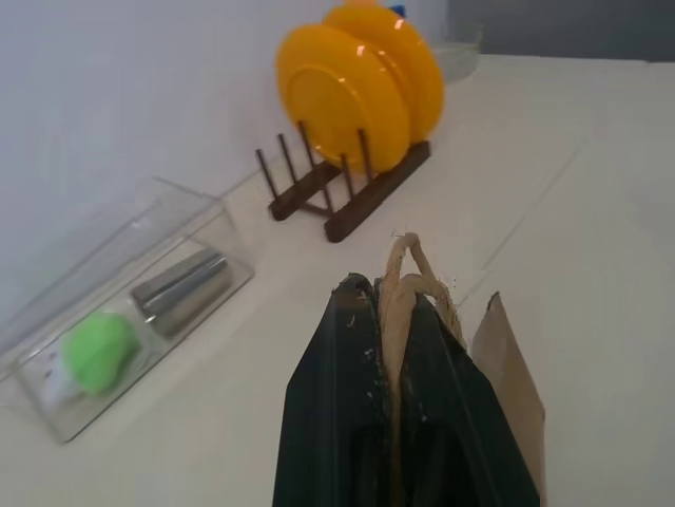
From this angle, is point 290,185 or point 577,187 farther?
point 290,185

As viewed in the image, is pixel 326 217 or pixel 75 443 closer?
pixel 75 443

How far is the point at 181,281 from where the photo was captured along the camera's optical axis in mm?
411

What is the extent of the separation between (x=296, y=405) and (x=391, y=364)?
0.016m

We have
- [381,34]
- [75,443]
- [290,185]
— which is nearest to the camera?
[75,443]

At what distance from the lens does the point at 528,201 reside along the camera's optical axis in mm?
443

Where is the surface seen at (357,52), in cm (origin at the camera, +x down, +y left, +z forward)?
(-19.4, -1.8, 39.6)

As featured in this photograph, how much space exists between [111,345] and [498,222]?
0.393m

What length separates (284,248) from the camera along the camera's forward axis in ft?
1.586

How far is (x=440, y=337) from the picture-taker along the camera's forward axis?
0.070m

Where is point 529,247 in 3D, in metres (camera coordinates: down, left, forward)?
(-0.008, -0.181, 0.395)

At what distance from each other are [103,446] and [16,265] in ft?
0.779

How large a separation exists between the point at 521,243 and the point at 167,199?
430mm

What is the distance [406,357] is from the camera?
0.220 feet

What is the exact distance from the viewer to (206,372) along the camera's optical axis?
38.0cm

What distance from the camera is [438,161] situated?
1.766 ft

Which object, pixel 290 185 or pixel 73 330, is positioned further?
pixel 290 185

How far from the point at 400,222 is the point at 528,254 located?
13.9 cm

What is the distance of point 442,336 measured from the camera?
70 millimetres

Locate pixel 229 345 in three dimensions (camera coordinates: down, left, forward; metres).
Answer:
(0.085, 0.103, 0.396)

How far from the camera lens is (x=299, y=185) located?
1.760 feet

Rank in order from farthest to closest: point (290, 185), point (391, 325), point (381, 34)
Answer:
point (290, 185) → point (381, 34) → point (391, 325)

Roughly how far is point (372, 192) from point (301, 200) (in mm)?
95
